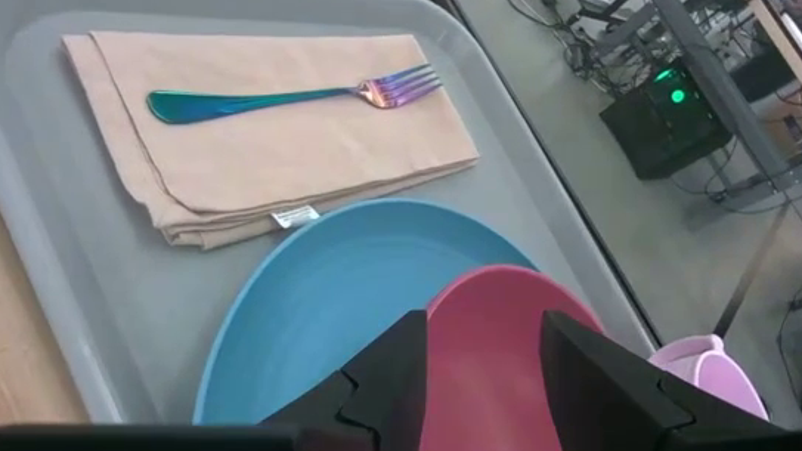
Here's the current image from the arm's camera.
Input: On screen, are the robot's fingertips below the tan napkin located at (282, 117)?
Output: yes
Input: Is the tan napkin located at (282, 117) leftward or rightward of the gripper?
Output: left
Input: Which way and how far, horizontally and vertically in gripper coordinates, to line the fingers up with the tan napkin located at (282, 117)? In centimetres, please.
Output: left: 10.3 centimetres and up: 2.7 centimetres
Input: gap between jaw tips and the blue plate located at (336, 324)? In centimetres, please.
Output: 15.2 centimetres
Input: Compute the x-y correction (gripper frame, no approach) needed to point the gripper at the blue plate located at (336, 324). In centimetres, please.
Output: left: 6.3 centimetres and down: 6.9 centimetres
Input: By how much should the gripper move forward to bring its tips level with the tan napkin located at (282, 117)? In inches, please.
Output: 7.6 inches
